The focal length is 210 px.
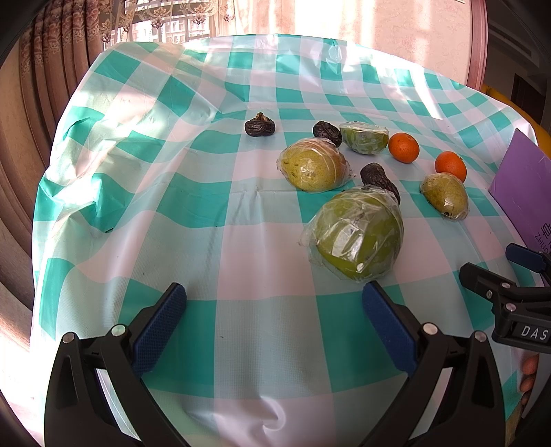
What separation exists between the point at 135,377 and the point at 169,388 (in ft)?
0.166

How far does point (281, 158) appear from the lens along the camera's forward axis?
0.602 feet

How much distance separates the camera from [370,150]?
210 mm

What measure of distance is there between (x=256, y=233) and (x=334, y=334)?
0.273ft

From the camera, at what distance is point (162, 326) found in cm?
7.9

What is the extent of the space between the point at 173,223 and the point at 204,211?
0.092 ft

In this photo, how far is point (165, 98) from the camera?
0.780ft

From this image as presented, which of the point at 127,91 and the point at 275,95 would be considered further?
the point at 275,95

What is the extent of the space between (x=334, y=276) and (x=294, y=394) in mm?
72

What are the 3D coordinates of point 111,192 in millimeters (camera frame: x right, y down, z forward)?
(-157, -32, 158)

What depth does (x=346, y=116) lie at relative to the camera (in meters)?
0.337

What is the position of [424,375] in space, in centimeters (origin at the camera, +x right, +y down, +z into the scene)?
(4.6, 4.6, 4.0)

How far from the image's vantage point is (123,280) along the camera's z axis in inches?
3.89

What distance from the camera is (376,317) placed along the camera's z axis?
90 millimetres

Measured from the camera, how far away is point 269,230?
148 mm

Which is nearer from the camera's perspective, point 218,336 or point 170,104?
point 218,336
